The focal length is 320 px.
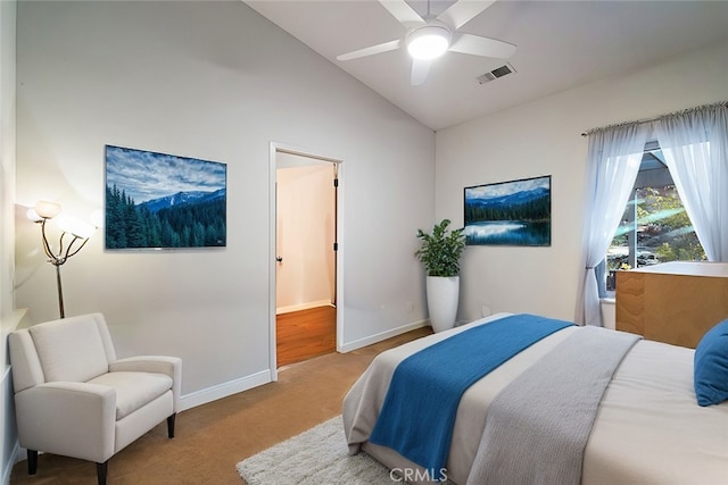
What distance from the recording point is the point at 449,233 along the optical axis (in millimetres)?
4598

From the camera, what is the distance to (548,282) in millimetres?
3670

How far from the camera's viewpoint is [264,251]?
2.98 metres

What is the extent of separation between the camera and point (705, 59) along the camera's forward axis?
270 cm

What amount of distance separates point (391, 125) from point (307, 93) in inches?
50.7

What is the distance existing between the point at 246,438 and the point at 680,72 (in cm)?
459

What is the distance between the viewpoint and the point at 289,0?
9.02 feet

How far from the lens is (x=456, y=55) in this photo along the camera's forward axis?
306 centimetres

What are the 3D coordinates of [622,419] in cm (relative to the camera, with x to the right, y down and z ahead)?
(93, 64, 116)

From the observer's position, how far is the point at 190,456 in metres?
1.95

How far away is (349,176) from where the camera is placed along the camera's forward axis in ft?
12.1

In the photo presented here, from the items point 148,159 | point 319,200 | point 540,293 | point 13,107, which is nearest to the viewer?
point 13,107

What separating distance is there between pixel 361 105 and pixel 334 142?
26.3 inches

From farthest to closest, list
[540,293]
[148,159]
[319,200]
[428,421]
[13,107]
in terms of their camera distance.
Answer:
1. [319,200]
2. [540,293]
3. [148,159]
4. [13,107]
5. [428,421]

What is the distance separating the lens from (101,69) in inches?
84.9

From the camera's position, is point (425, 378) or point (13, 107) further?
point (13, 107)

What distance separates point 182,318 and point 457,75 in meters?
3.47

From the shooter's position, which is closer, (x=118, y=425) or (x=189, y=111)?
(x=118, y=425)

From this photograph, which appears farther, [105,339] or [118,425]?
[105,339]

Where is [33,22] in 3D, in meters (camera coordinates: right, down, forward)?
(-2.00, -1.34, 1.94)

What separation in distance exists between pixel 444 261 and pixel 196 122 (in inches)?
123

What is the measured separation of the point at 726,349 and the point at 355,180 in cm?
315

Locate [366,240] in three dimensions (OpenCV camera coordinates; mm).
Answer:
(35, -28, 3904)
